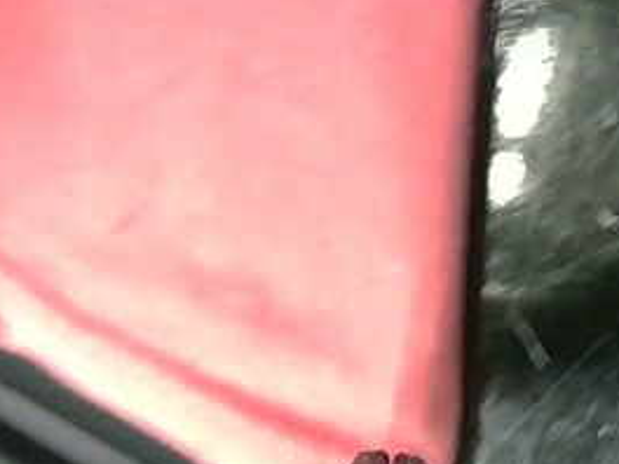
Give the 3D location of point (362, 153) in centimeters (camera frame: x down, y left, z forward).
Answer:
(-1.1, -0.8, 14.0)

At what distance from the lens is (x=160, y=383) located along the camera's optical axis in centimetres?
19.5

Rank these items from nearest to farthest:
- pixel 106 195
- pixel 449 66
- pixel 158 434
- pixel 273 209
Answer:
1. pixel 449 66
2. pixel 273 209
3. pixel 106 195
4. pixel 158 434

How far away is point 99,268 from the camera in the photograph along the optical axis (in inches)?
7.43

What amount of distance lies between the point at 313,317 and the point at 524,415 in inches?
1.57

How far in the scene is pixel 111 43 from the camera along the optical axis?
0.528ft

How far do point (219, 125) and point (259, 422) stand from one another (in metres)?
0.061

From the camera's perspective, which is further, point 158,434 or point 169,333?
point 158,434

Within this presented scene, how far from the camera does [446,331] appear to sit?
14.5cm

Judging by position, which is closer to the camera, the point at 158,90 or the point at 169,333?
the point at 158,90

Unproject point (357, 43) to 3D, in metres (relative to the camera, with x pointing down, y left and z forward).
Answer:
(-0.026, -0.007, 0.133)

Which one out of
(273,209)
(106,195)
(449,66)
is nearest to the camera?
(449,66)

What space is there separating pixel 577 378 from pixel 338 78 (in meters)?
0.058

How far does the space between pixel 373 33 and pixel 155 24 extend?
0.133 feet

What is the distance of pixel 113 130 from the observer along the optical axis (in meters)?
0.169

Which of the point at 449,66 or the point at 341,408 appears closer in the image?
the point at 449,66

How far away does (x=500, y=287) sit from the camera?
13.9cm

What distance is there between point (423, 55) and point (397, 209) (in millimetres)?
24

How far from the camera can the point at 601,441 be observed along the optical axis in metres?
0.140

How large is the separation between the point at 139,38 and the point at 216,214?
0.031 m

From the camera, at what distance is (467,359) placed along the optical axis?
149 mm

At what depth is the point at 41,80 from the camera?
17.4 cm

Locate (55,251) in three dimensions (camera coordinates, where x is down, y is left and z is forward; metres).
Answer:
(0.005, 0.051, 0.194)
